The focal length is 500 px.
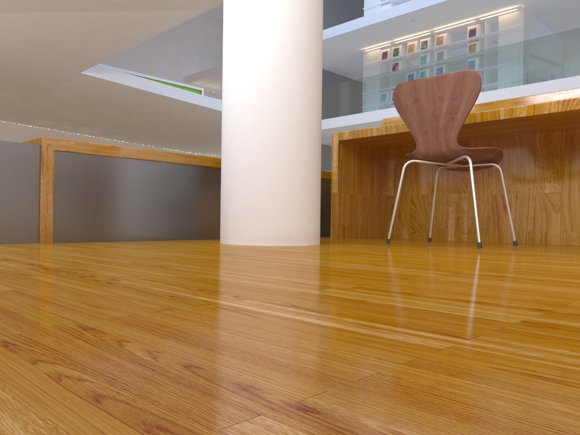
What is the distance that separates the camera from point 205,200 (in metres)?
2.48

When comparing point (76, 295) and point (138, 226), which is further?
point (138, 226)

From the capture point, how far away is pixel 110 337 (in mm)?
421

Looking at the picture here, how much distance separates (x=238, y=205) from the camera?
1.99 meters

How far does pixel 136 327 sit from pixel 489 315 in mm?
368

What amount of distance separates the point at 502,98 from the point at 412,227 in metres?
6.45

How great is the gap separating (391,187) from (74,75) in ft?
23.9

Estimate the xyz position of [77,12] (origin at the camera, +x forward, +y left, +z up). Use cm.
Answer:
(627, 265, 256)

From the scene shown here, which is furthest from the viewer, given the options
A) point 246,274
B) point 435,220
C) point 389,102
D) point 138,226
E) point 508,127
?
point 389,102

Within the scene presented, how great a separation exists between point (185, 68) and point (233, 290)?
611 inches

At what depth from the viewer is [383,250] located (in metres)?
1.74

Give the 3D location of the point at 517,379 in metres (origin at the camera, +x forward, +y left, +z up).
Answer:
(0.32, -0.15, -0.10)

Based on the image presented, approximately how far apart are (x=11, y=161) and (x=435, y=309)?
1782 millimetres

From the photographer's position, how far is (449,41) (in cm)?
1055

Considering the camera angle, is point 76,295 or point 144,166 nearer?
point 76,295

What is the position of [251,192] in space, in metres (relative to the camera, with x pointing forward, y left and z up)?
(1.96, 0.15, 0.10)

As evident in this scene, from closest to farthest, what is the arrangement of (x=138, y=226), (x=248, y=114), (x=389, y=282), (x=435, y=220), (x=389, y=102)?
1. (x=389, y=282)
2. (x=248, y=114)
3. (x=138, y=226)
4. (x=435, y=220)
5. (x=389, y=102)

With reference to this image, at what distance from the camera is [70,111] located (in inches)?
425

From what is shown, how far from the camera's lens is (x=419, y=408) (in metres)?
0.27

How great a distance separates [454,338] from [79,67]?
8907 mm

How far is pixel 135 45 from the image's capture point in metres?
7.36

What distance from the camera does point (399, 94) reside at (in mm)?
2162
